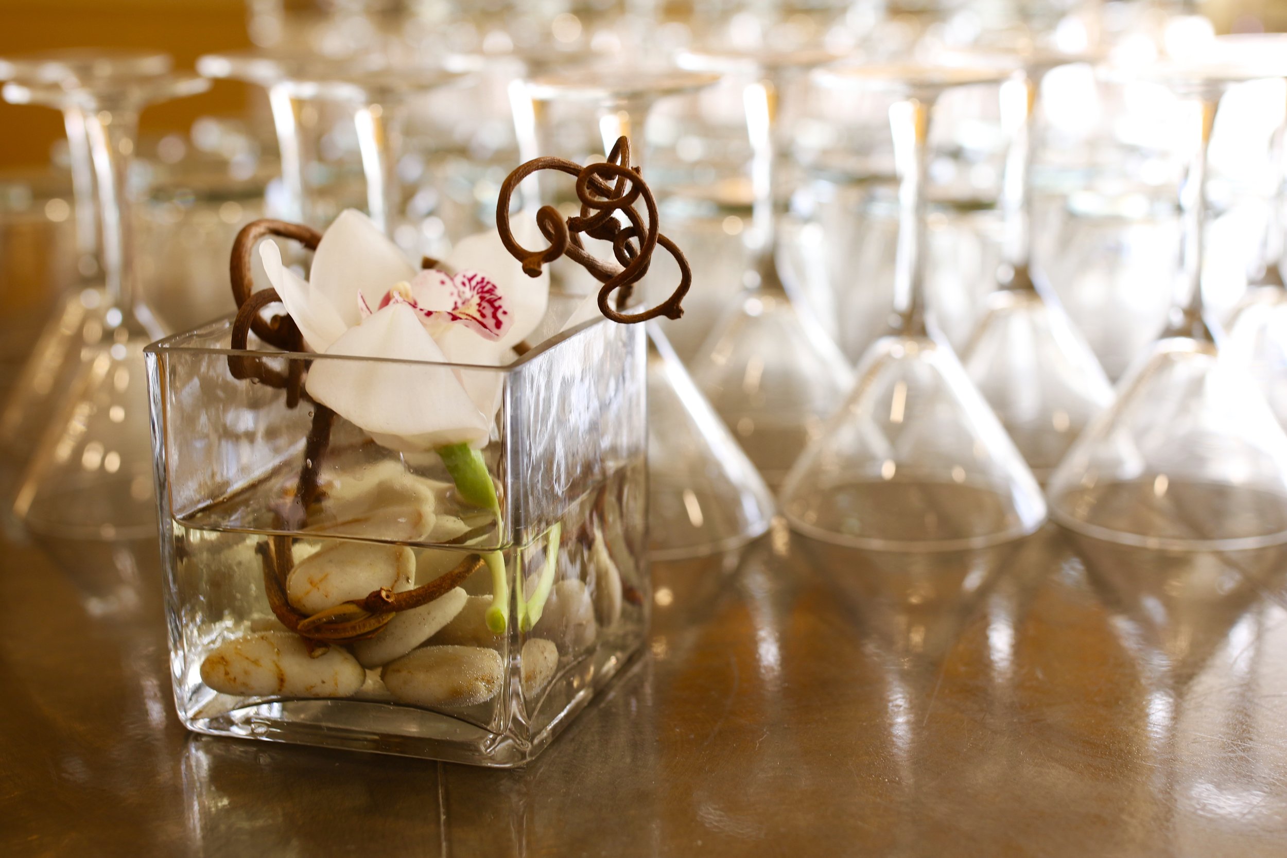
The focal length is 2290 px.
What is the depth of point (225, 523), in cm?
66.7
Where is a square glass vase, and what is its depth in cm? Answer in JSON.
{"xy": [402, 540], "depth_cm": 64.4}
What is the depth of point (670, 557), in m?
0.84
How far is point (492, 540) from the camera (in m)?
0.64
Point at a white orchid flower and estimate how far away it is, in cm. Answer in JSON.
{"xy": [411, 348], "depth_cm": 64.0}
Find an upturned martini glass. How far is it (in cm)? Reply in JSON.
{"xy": [677, 409], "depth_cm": 85.1}
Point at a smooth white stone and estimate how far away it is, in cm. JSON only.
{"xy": [279, 668], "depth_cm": 66.1}
